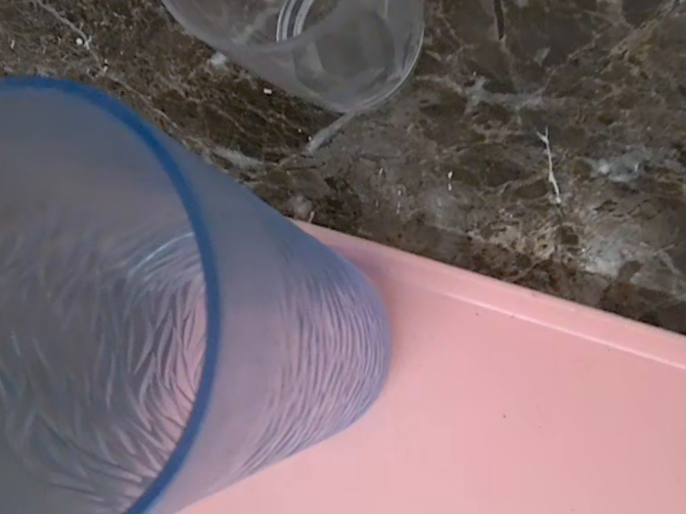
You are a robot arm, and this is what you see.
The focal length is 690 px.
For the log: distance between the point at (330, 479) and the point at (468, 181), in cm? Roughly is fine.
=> 11 cm
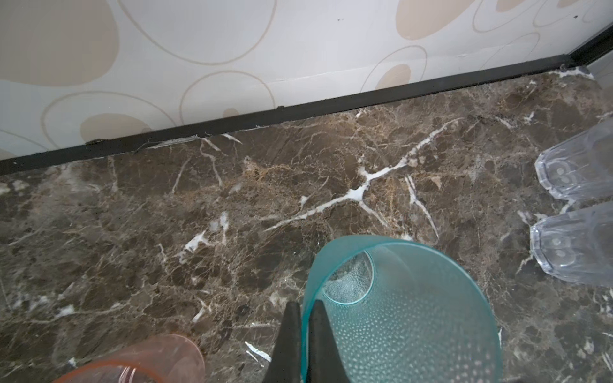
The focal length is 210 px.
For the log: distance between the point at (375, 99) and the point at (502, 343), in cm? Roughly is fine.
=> 28 cm
